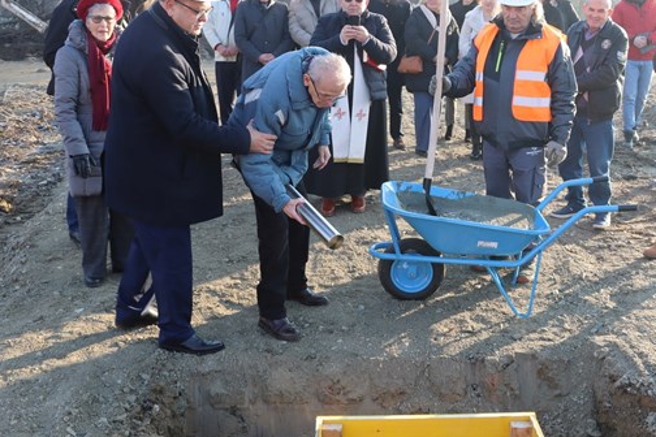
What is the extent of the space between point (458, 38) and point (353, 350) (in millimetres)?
5033

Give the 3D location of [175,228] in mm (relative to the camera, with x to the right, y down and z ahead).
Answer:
(-811, 53, 4430)

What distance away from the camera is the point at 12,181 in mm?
9581

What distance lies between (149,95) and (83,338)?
160 cm

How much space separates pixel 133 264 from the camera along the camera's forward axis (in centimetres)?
484

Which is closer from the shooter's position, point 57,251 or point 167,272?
point 167,272

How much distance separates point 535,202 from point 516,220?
15.4 inches

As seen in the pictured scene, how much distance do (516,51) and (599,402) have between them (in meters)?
2.28

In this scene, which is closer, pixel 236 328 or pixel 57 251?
pixel 236 328

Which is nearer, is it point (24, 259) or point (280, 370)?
point (280, 370)

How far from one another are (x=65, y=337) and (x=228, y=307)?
1.00 meters

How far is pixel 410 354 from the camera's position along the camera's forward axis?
471cm

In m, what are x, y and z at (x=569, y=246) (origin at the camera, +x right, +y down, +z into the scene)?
(1.90, 0.22, 6.34)

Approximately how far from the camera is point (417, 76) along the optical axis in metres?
8.44

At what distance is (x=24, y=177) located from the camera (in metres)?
9.77

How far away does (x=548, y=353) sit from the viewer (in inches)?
185

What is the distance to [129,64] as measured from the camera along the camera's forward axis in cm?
411

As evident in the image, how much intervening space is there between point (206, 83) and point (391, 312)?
1.87 metres

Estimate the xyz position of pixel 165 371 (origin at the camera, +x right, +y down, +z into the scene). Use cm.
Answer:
(-90, 85, 460)

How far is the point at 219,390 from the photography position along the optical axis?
4635 millimetres

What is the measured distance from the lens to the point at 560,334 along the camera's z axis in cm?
486
